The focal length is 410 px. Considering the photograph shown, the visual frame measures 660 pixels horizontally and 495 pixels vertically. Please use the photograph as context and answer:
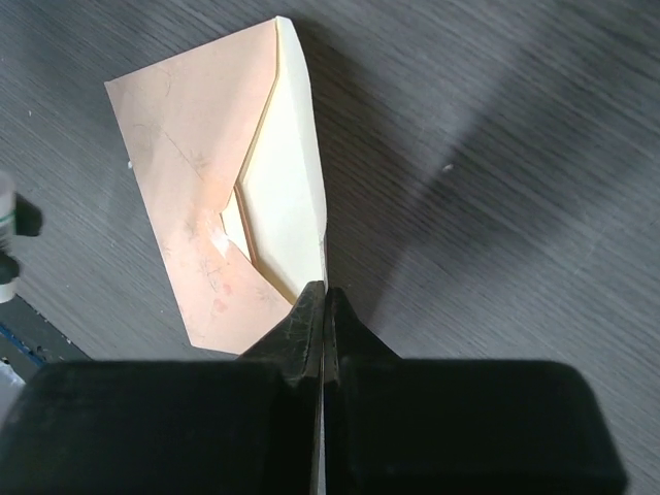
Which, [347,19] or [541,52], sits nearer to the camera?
[541,52]

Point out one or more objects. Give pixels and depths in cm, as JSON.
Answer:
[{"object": "envelope", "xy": [187, 155], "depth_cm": 20.1}]

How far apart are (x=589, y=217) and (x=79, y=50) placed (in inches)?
9.89

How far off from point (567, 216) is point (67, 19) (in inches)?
9.92

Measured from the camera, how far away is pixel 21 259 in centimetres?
31.2

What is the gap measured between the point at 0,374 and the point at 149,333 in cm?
24.9

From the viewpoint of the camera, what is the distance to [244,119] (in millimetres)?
179

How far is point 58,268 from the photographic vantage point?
0.969ft

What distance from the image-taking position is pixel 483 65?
5.49 inches

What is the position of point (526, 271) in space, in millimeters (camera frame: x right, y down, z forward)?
(78, 10, 160)

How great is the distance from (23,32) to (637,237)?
1.018 ft

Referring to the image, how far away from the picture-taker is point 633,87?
0.125 m

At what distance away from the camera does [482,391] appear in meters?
0.033

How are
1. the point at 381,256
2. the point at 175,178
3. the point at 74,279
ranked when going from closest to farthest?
the point at 381,256, the point at 175,178, the point at 74,279

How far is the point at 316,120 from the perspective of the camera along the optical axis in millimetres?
172

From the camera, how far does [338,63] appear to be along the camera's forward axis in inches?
6.26

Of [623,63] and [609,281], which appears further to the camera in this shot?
[609,281]

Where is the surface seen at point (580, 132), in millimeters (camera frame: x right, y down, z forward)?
(84, -39, 136)
